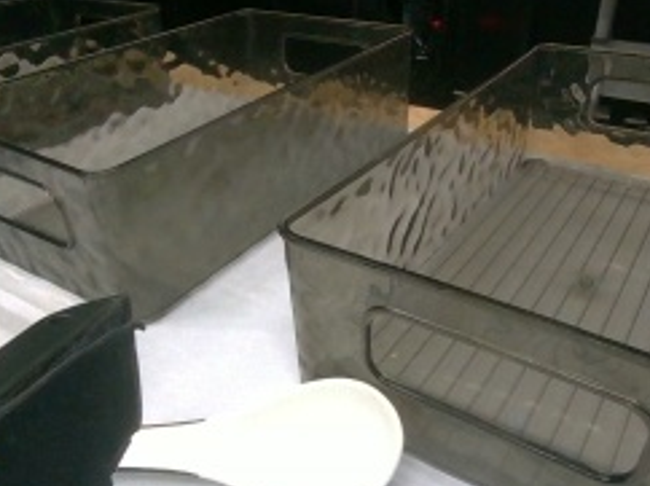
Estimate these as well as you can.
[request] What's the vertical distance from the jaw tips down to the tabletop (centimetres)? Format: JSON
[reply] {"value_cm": 9.8}
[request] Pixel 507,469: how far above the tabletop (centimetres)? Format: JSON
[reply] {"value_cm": 1.7}
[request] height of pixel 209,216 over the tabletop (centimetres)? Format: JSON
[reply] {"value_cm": 3.4}
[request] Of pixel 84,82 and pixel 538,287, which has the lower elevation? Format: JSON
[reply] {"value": "pixel 538,287"}
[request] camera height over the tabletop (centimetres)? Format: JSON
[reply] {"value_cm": 17.0}
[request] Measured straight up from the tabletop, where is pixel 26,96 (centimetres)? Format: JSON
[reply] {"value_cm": 6.5}
